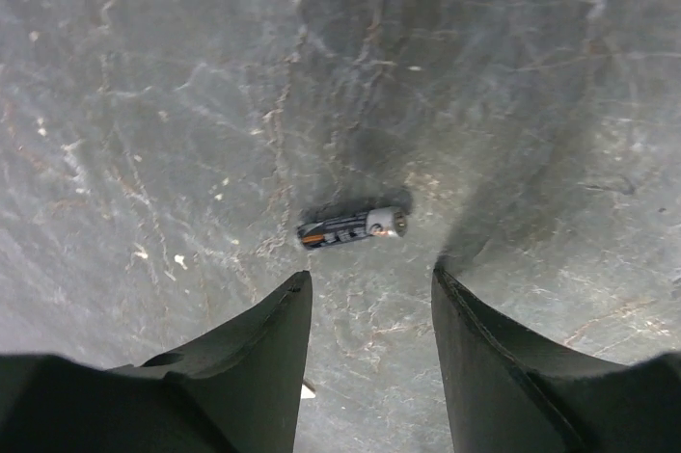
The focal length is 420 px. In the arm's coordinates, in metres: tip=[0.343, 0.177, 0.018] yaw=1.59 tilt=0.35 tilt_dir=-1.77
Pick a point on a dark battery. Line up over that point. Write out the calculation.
Dark battery: at (381, 222)
Going straight down, the gripper lands at: (379, 262)
Gap right in the image: about 0.003 m
Gap up in the image: about 0.028 m
Image right, in the arm's axes = (cos(yaw), sin(yaw)) = (cos(1.59), sin(1.59)) = (-0.019, 1.000)
Image up, in the arm's axes = (-sin(yaw), cos(yaw)) = (-1.000, -0.019)
Move = gap right * image right + gap up * image up = 0.003 * (-0.019, 1.000) + 0.028 * (-1.000, -0.019) = (-0.028, 0.002) m
Target = tip + move = (0.343, 0.177) + (-0.028, 0.002) = (0.315, 0.179) m
Length of the move = sqrt((-0.028)^2 + 0.002^2) = 0.028 m
Lined up already (within 0.02 m)? 0.028 >= 0.02, so no
